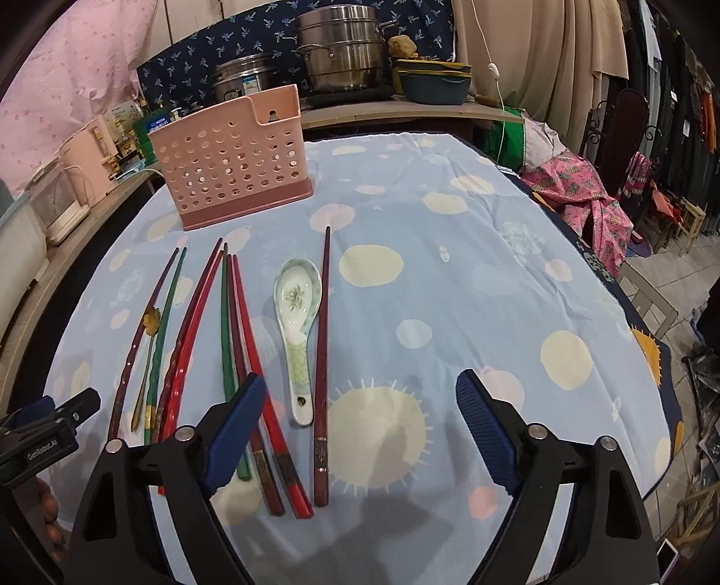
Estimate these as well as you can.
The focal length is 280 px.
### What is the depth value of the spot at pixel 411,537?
Somewhere near 104 mm.

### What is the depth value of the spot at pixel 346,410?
Somewhere near 156 mm.

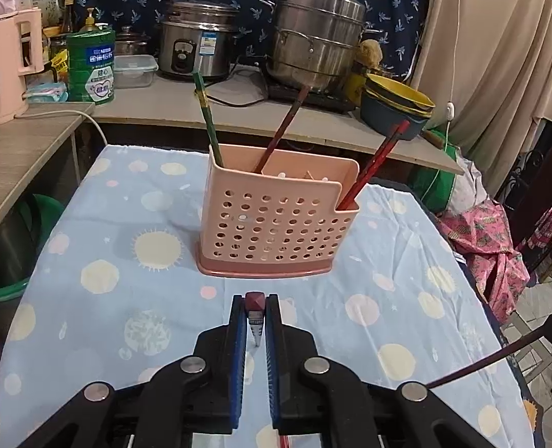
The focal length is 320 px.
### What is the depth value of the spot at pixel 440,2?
Somewhere near 878 mm.

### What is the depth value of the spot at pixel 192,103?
Somewhere near 750 mm.

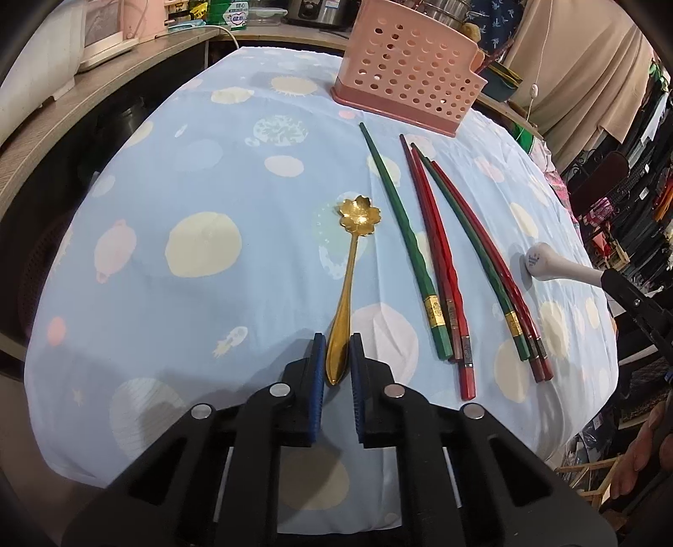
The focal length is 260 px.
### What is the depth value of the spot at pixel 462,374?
Somewhere near 134 mm.

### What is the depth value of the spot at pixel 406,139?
Somewhere near 254 mm.

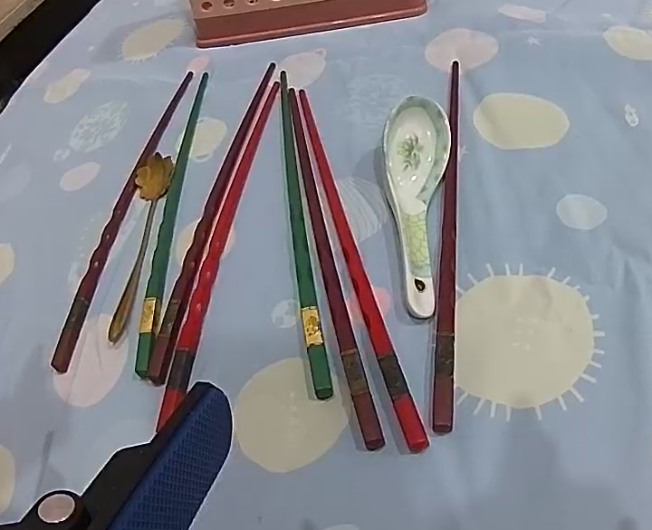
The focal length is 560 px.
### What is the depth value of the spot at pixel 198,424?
Somewhere near 104 mm.

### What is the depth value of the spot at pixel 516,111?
Somewhere near 294 mm.

